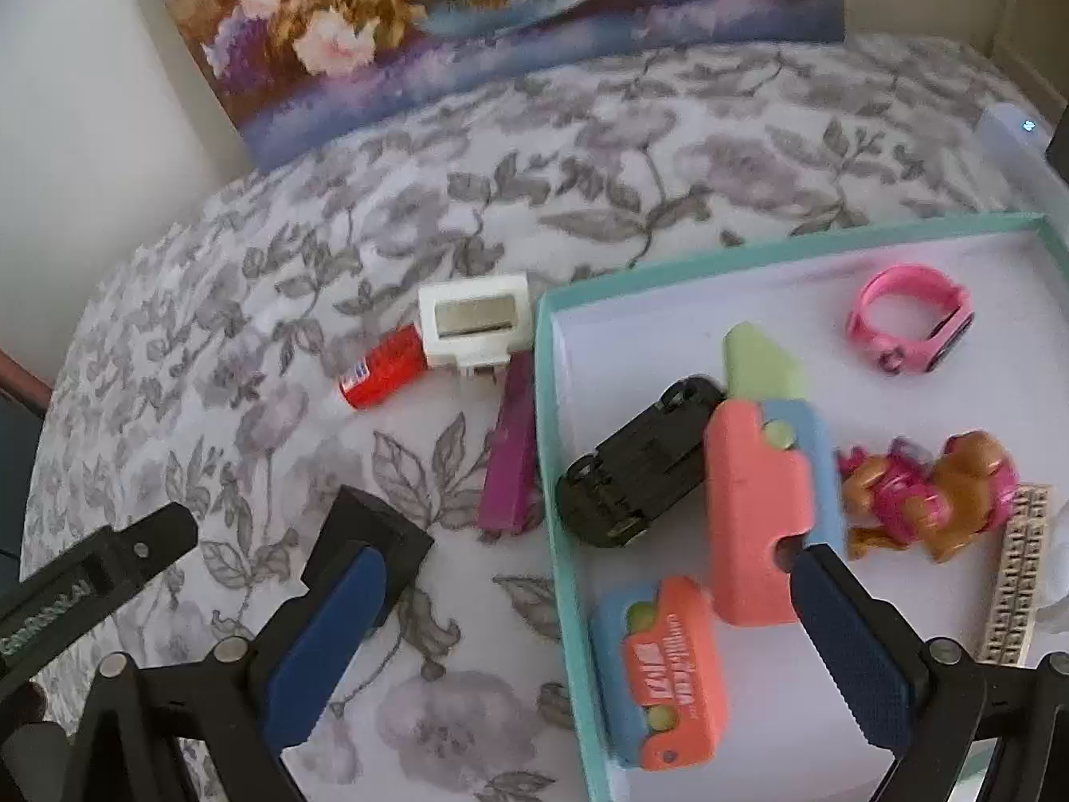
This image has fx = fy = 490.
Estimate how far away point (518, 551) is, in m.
0.196
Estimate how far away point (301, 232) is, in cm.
33.0
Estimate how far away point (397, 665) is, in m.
0.184
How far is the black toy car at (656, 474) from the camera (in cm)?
17.7
